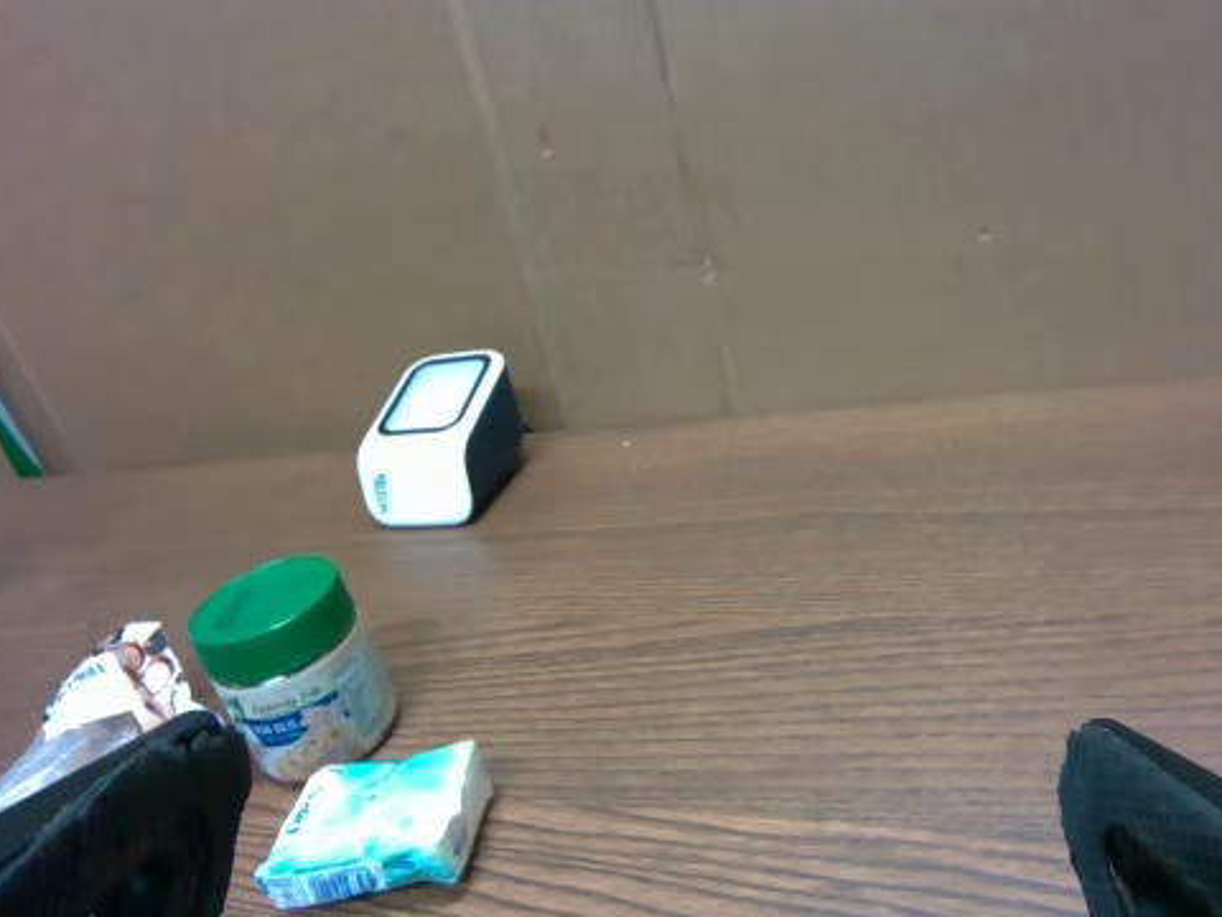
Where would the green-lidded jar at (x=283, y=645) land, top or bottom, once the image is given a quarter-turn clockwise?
top
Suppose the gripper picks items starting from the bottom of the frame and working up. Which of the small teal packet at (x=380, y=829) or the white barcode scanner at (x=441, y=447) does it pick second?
the white barcode scanner
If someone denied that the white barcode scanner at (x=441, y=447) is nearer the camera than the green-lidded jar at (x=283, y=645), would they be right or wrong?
right
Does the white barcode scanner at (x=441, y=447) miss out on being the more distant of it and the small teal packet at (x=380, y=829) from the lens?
no
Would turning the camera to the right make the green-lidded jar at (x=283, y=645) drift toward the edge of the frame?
yes
